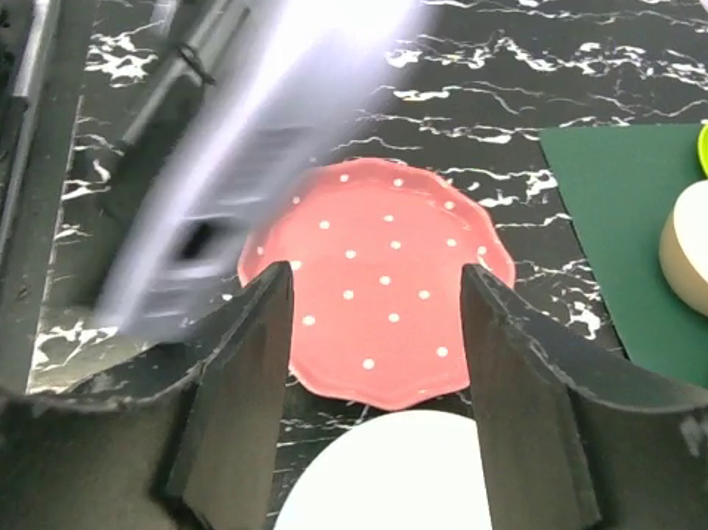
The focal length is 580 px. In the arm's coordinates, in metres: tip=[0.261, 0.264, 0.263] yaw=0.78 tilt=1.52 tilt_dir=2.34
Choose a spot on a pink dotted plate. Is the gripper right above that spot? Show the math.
Pink dotted plate: at (379, 238)
Where the gripper would land: (318, 447)
Gap right in the picture ≈ 0.041 m
Gap up in the picture ≈ 0.166 m
Picture right, in the arm's axes = (cos(yaw), sin(yaw)) = (cos(0.78), sin(0.78)) = (0.711, 0.703)
Picture up, in the arm's axes = (-sin(yaw), cos(yaw)) = (-0.703, 0.711)
Move = gap right × picture right + gap up × picture up = 0.041 × (0.711, 0.703) + 0.166 × (-0.703, 0.711) = (-0.088, 0.147) m
Goal = tip + move = (0.261, 0.264) + (-0.088, 0.147) = (0.173, 0.411) m
Distance to move = √((-0.088)² + 0.147²) = 0.171 m
Lined up (within 0.02 m)? 0.171 ≥ 0.02, so no
